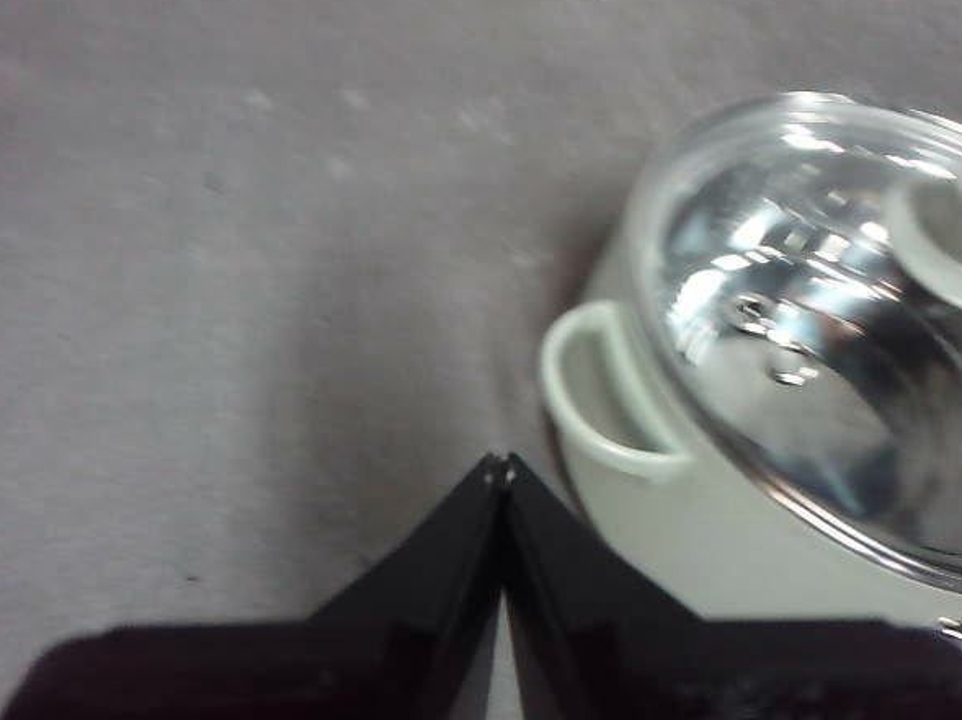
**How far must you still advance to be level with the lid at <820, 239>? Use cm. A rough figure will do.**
The lid at <820, 239>: 27cm.

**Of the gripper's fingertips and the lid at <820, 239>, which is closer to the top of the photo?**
The lid at <820, 239> is closer to the top edge than the gripper's fingertips.

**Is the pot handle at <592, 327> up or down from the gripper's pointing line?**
Shift down.

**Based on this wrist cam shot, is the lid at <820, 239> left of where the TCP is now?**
no

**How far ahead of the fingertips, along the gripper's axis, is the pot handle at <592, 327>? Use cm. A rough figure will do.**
Estimated 16cm.

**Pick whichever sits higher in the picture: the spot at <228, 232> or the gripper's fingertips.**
In the picture, the spot at <228, 232> appears higher than the gripper's fingertips.

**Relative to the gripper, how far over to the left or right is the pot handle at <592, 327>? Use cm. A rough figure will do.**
Just about 4cm to the right.

